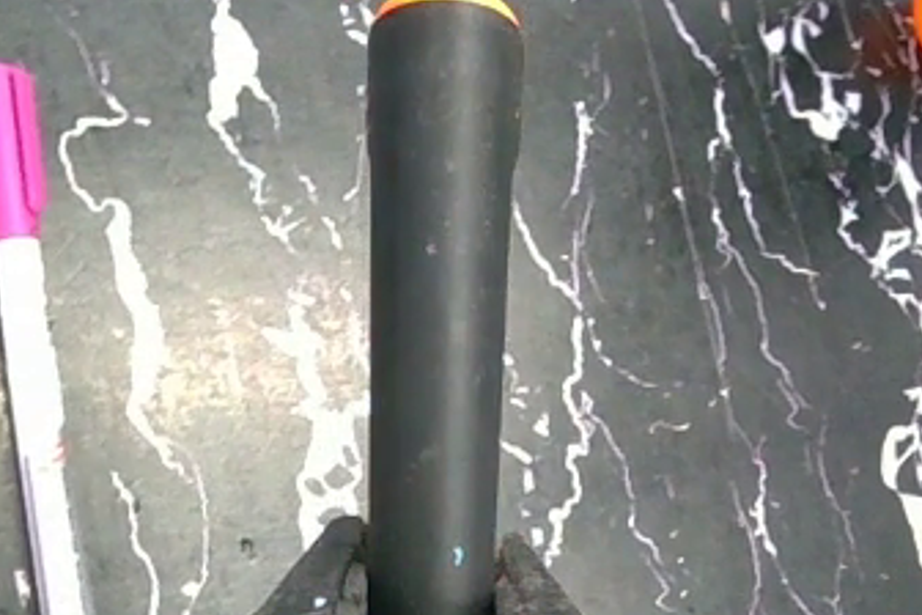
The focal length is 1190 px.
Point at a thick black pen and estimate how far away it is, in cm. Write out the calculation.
Pixel: (448, 50)
Endpoints: (371, 280), (505, 285)
Span in the image = √((505 − 371)² + (285 − 280)²) = 134 px
True span ≈ 1.4 cm
Depth = focal length × true span / span in the image = 1190 × 1.4 / 134 = 12.4 cm
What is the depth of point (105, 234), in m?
0.276
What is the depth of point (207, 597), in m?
0.275
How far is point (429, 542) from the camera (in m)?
0.120
